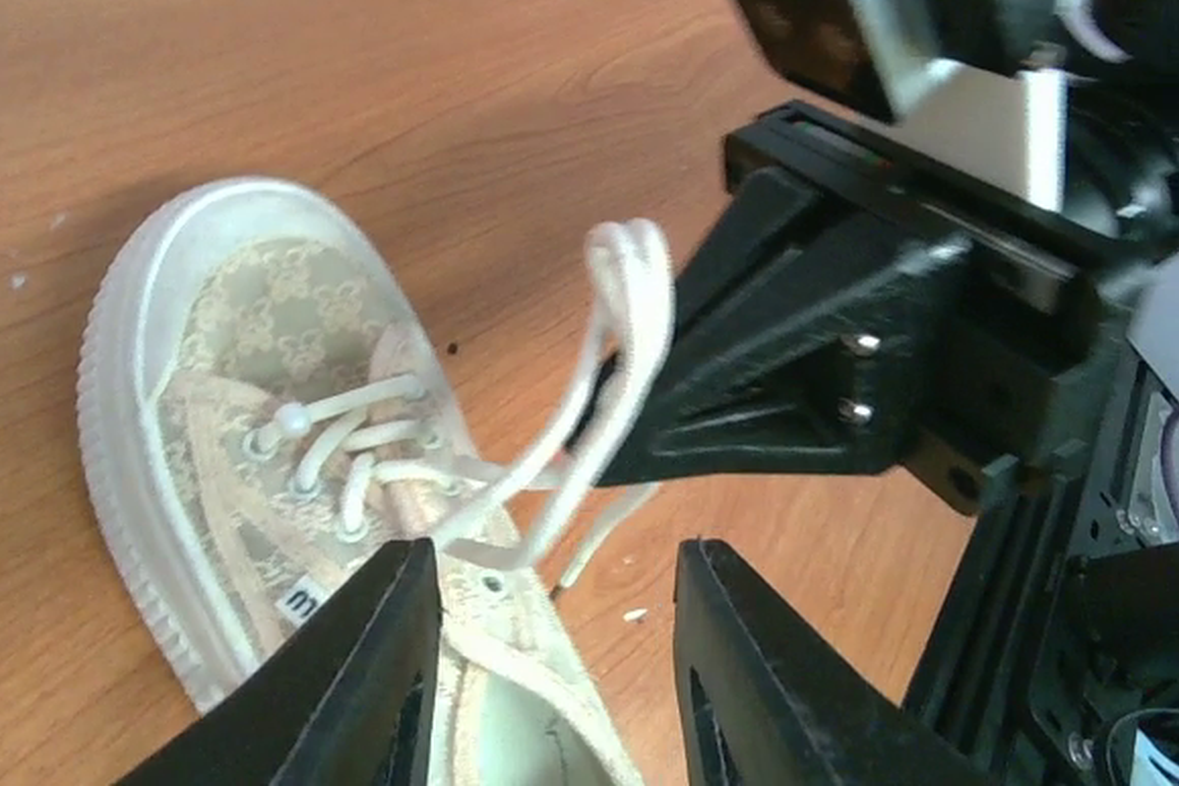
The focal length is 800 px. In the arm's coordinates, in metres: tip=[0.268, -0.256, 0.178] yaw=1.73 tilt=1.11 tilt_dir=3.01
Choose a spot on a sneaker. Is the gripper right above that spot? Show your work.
Sneaker: at (273, 429)
Where the gripper would land: (246, 726)
Gap right in the picture ~ -0.018 m, ignoring height (the point only appears right of the landing spot because of the viewpoint)
Gap up in the picture ~ 0.062 m
Picture right, in the arm's axes = (cos(yaw), sin(yaw)) = (cos(1.73), sin(1.73)) = (-0.159, 0.987)
Picture up, in the arm's axes = (-sin(yaw), cos(yaw)) = (-0.987, -0.159)
Move = gap right * picture right + gap up * picture up = -0.018 * (-0.159, 0.987) + 0.062 * (-0.987, -0.159) = (-0.058, -0.028) m
Goal = tip + move = (0.268, -0.256) + (-0.058, -0.028) = (0.210, -0.284) m
Distance to move = sqrt((-0.058)**2 + (-0.028)**2) = 0.064 m
Lined up (within 0.02 m)? 0.064 >= 0.02, so no
